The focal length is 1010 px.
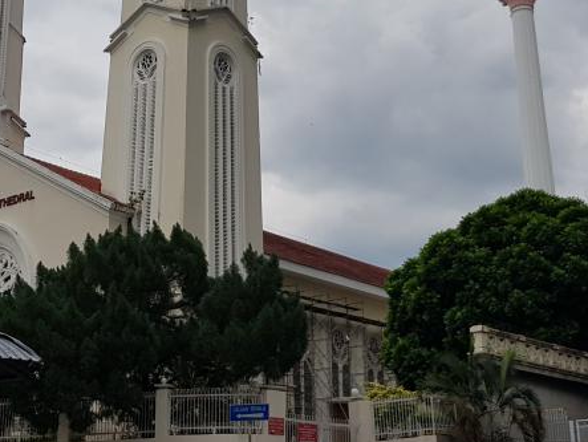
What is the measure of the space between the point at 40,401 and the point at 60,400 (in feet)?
2.22

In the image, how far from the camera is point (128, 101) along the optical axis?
117ft

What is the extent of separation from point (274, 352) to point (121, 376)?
3590 mm

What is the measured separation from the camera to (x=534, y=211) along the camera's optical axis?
112 feet

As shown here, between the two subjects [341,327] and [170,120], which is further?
[341,327]

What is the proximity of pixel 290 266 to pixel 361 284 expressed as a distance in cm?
526

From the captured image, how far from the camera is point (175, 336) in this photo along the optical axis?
24.2 meters

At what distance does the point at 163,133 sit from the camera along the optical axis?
113 ft

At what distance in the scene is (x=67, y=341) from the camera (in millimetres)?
22686

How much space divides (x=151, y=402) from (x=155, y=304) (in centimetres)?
237

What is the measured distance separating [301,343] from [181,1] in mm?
16223

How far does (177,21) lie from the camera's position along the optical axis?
35.7 meters

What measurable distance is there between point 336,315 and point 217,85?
10940mm

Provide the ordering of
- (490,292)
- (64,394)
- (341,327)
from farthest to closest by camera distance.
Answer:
(341,327) > (490,292) > (64,394)

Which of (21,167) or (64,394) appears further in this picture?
(21,167)

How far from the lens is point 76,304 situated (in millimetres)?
24118

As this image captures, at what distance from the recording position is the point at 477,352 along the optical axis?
26.5 m

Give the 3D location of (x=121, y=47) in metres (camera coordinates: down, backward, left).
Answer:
(-6.40, -37.03, 6.34)

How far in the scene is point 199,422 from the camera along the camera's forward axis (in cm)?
2372

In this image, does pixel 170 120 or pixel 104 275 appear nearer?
pixel 104 275

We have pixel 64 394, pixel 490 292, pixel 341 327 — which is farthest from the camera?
pixel 341 327

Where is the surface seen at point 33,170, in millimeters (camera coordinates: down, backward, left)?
(-1766, -35210, 9006)

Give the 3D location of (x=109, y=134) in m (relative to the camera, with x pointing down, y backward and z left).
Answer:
(-3.11, -36.33, 6.62)
